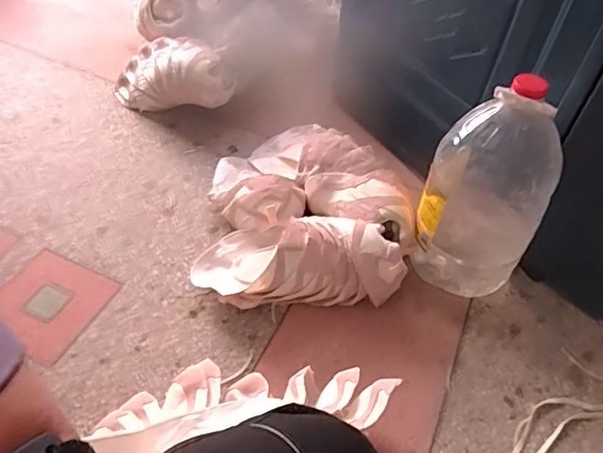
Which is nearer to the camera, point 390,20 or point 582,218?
point 582,218

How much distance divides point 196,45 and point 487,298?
850 mm

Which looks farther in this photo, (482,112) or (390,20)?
(390,20)

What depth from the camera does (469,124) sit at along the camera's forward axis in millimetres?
854

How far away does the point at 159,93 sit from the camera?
1271mm

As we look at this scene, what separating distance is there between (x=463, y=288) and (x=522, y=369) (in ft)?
0.571

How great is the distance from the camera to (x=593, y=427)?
874mm

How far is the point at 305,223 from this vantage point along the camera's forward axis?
3.201ft

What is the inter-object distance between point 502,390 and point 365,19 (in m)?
0.859

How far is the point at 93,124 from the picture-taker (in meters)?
1.277

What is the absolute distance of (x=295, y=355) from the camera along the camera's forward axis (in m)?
0.906

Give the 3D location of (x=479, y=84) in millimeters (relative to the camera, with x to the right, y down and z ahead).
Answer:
(340, -271, 1017)

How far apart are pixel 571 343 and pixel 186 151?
35.91 inches

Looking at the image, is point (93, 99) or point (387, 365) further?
point (93, 99)

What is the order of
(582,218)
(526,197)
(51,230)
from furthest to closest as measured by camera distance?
1. (51,230)
2. (582,218)
3. (526,197)

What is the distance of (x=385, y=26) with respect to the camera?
118.1cm

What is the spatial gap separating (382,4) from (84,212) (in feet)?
2.560

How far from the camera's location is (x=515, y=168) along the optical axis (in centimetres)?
80.9

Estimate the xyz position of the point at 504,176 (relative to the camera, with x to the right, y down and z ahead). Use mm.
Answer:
(318, -78, 831)

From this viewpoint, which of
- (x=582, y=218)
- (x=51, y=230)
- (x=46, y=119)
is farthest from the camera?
(x=46, y=119)

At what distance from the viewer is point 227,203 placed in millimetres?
1043

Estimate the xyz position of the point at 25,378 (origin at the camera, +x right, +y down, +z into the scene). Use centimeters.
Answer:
(-11.8, 6.5, 22.6)

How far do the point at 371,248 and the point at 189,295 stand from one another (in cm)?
34.4
